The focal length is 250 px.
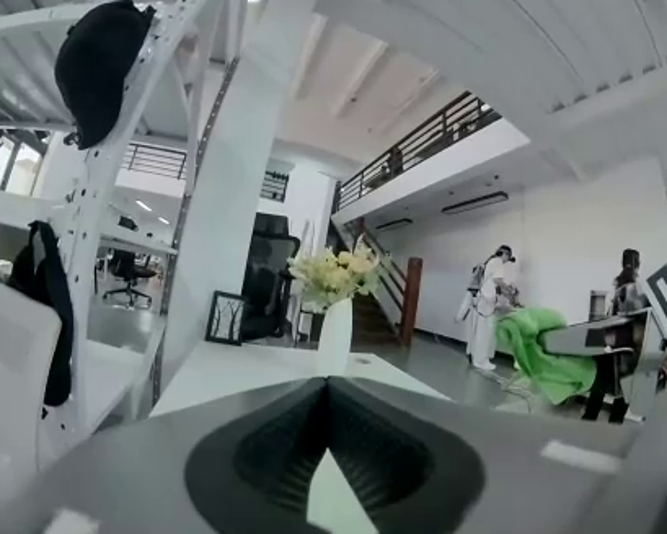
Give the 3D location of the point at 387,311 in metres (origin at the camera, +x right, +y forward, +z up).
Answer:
(0.952, 4.282, -0.783)

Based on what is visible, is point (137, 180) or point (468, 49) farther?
point (137, 180)

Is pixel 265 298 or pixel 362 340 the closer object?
pixel 265 298

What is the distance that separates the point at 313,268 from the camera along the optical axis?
1.771ft

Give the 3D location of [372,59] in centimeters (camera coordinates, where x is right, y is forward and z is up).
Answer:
(85.6, 416.2, 430.8)

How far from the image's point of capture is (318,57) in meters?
4.475

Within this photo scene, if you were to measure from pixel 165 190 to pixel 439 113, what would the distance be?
241.41 inches

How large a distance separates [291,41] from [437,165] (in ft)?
10.012

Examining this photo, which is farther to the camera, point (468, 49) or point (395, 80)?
point (395, 80)

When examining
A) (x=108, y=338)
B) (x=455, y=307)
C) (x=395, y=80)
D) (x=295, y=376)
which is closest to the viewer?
(x=295, y=376)

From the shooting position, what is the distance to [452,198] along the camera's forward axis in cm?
402.9

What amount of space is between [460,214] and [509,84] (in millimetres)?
2765

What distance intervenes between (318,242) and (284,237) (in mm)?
1310

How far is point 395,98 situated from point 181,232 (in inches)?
249.84

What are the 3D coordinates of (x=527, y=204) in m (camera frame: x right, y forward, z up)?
(2.848, 3.030, 0.883)

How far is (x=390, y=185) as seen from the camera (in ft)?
14.559

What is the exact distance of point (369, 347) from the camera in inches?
125.43

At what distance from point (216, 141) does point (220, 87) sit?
299 mm

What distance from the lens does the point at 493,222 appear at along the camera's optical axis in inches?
138.55

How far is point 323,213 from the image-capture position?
2.955m

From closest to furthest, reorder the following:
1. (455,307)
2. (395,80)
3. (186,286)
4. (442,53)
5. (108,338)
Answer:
(186,286) → (442,53) → (108,338) → (455,307) → (395,80)

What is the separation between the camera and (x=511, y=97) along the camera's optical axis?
1584mm

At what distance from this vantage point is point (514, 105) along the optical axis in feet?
5.351
